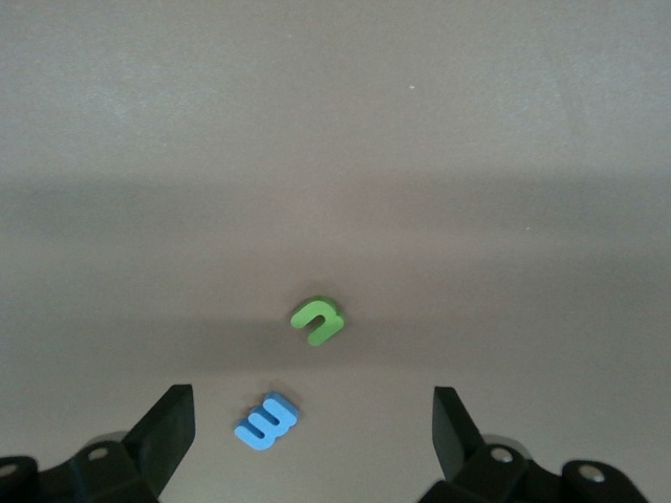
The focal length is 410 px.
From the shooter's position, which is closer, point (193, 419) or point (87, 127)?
point (193, 419)

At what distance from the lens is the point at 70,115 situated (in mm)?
208

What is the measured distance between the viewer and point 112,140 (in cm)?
21.1

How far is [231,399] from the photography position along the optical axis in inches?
9.90

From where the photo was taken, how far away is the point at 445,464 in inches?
5.23

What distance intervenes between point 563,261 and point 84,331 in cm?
28.1

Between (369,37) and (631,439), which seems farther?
(631,439)

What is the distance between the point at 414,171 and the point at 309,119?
0.198 ft

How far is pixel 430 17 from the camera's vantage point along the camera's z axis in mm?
194

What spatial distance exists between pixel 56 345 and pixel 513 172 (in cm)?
28.2

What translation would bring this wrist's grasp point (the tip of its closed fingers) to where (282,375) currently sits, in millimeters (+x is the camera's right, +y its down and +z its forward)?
(-24, 10, 82)

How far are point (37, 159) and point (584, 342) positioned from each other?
0.323 meters

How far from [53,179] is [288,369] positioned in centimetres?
16.7

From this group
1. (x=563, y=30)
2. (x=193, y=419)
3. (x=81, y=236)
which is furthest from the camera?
(x=81, y=236)

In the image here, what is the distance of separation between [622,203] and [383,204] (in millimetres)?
128

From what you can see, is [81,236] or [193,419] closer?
[193,419]

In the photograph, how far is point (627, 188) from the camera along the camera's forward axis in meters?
0.214

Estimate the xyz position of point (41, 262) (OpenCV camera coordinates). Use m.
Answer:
(-0.169, 0.004, 0.229)

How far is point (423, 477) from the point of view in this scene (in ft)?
0.870

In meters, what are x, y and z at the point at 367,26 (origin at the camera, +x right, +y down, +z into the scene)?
(0.014, -0.111, 0.196)

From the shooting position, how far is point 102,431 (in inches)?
10.20

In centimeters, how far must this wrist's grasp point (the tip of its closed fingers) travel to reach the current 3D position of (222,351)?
9.8

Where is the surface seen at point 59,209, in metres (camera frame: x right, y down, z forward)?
(-0.154, -0.026, 0.221)

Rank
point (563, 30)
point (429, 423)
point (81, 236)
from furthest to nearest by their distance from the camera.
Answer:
point (429, 423) → point (81, 236) → point (563, 30)

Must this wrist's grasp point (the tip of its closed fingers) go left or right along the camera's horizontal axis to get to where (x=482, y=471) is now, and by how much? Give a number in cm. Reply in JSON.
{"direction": "right", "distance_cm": 4.5}

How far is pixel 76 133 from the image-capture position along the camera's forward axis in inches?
8.29

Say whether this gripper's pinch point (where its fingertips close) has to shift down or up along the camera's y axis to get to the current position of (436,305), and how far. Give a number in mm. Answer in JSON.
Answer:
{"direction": "up", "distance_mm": 34}
